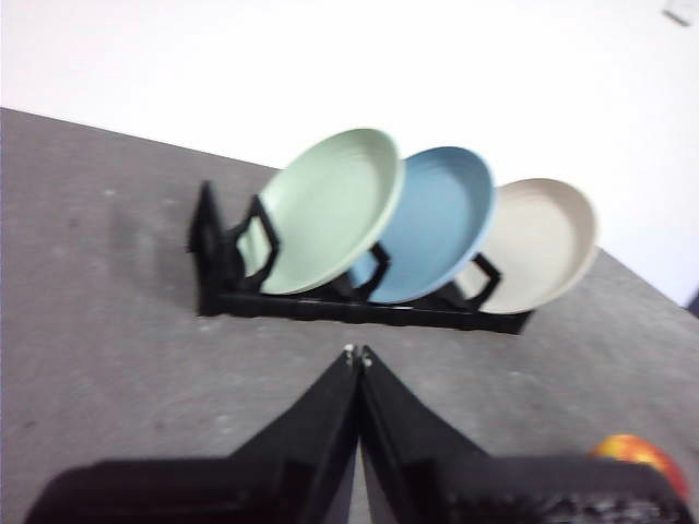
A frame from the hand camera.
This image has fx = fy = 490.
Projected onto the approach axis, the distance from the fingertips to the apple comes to 0.198 metres.
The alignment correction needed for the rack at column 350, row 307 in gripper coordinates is 0.008 metres to the left and 0.148 metres down.
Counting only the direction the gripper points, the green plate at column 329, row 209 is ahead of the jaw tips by 0.388 metres.
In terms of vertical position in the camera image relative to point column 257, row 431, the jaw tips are further up.
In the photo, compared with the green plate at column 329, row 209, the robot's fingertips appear lower.
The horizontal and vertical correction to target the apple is 0.220 metres to the right and 0.203 metres down.
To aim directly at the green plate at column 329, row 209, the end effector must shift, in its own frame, down.
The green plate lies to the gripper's left.
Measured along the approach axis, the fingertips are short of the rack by 0.342 metres.
